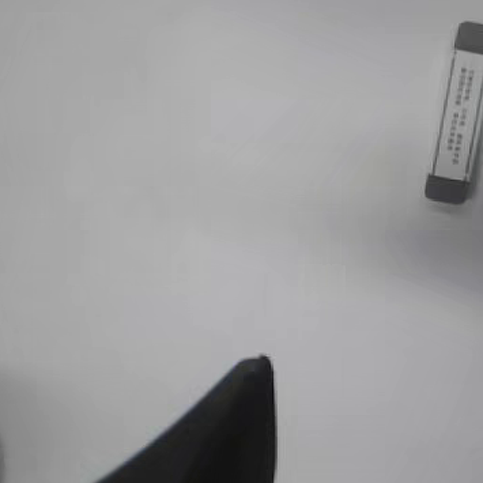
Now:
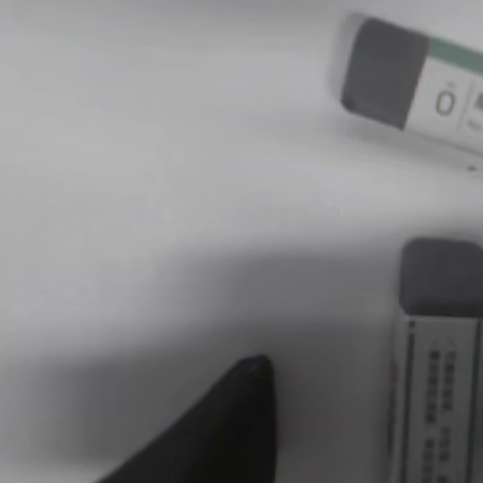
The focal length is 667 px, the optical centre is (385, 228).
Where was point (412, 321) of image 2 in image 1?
[456, 53]
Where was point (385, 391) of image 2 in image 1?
[441, 96]
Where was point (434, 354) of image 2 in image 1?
[463, 70]
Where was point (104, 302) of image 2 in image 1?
[322, 29]
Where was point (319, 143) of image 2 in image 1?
out of view
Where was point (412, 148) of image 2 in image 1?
out of view
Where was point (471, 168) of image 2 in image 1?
out of view
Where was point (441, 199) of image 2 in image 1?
[482, 1]
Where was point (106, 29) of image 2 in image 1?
out of view
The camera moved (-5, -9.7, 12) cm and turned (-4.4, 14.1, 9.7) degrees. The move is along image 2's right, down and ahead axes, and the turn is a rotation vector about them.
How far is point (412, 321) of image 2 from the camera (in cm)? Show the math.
In image 1: (456, 53)
Lens distortion: small
Without the rotation = (456, 53) rotated by (4.4, -14.1, -9.7) degrees = (255, -1)
Shift in y = -1 - 321 = -322 px
Pixels from centre = -1 - 228 = -229 px
Depth = (focal length * move down - pixels from centre * move ahead) / shift = (667 * (-9.7) - (-229) * 12) / (-322) = (-6469.9 - (-2748)) / (-322) = -3721.9 / (-322) = 11.6 cm
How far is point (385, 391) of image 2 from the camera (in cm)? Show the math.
In image 1: (441, 96)
Lens distortion: small
Without the rotation = (441, 96) rotated by (4.4, -14.1, -9.7) degrees = (247, 46)
Shift in y = 46 - 391 = -345 px
Pixels from centre = 46 - 228 = -182 px
Depth = (focal length * move down - pixels from centre * move ahead) / shift = (667 * (-9.7) - (-182) * 12) / (-345) = (-6469.9 - (-2184)) / (-345) = -4285.9 / (-345) = 12.4 cm
